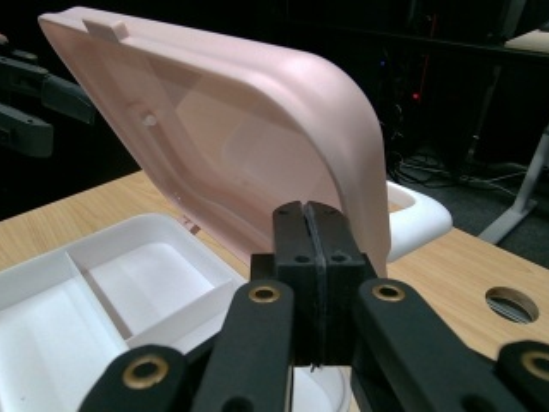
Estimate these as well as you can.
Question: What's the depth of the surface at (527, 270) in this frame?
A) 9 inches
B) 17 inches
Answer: B) 17 inches

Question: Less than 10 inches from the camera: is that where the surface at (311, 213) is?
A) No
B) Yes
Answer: B) Yes

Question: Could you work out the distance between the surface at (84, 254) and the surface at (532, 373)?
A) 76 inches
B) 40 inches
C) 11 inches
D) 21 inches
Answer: C) 11 inches

